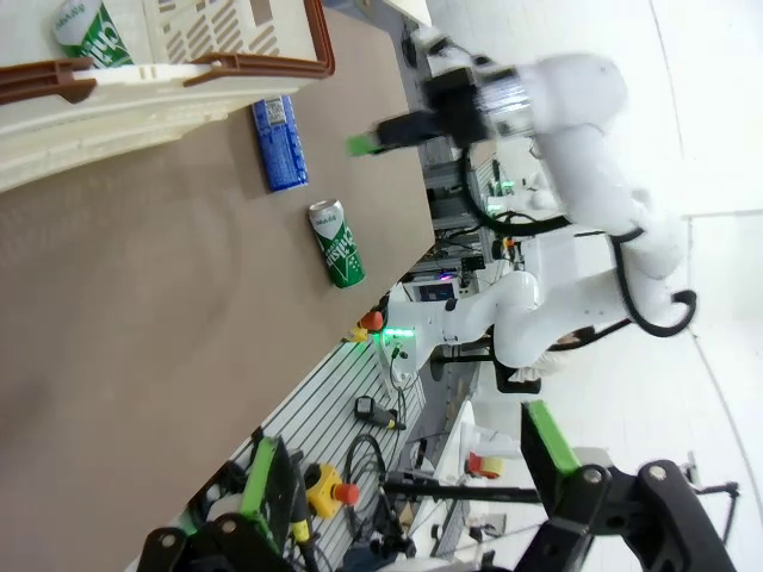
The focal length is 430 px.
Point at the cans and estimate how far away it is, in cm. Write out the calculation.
Position in the image: (337, 244)
Endpoints: (322, 202), (352, 285)
Size in the image = √((352 - 322)² + (285 - 202)²) = 88 px
Physical size ≈ 14.0 cm
Depth = focal length · physical size / size in the image = 430 · 14.0 / 88 = 68.4 cm
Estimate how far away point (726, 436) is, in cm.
276.1
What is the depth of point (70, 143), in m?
0.213
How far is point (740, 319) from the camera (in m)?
3.759
